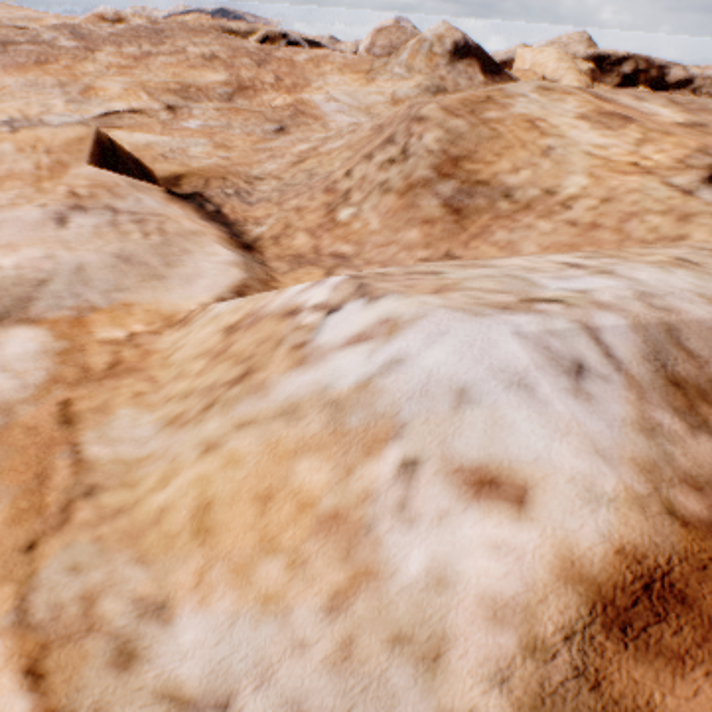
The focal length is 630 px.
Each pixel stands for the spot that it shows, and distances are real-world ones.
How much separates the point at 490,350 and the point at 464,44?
923 inches

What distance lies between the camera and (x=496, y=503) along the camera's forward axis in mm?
2546

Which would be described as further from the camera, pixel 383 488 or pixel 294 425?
pixel 294 425

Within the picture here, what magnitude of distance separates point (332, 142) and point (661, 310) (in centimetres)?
830

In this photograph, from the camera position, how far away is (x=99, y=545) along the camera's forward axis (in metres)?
2.80

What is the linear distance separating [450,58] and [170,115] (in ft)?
37.8

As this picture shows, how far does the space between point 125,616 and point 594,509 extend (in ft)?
6.20

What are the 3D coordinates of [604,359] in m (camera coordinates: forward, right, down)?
(3.05, 1.13, 0.00)

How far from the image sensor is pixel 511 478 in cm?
258

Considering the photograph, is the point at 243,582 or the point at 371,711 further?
the point at 243,582

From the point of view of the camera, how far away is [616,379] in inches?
119

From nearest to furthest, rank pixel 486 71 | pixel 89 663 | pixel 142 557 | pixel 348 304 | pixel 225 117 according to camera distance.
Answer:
1. pixel 89 663
2. pixel 142 557
3. pixel 348 304
4. pixel 225 117
5. pixel 486 71

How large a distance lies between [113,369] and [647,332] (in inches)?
122

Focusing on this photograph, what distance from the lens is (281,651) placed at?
249cm

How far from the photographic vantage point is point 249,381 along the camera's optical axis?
332cm

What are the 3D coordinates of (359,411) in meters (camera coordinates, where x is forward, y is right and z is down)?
(2.87, 0.01, 0.23)

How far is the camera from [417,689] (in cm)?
232

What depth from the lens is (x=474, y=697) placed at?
2273mm

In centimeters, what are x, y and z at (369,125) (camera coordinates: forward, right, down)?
(1016, 22, -384)

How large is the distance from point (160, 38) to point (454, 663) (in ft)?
81.7

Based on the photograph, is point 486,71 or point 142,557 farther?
point 486,71

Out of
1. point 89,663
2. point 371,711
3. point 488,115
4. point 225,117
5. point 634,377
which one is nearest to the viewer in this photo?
point 371,711

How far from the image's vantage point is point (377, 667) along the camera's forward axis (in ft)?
7.81
